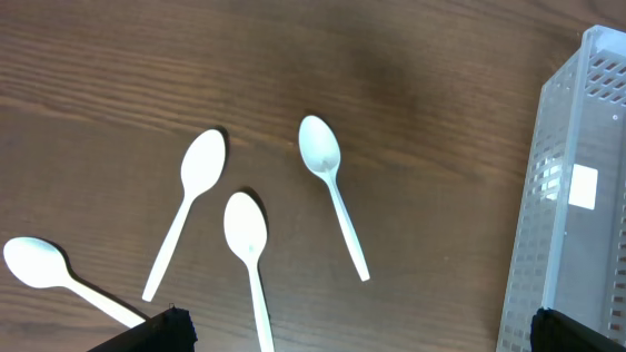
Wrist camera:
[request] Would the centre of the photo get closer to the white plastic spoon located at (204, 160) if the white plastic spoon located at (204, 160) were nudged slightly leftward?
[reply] no
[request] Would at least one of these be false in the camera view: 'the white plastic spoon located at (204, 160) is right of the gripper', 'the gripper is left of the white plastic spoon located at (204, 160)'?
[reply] yes
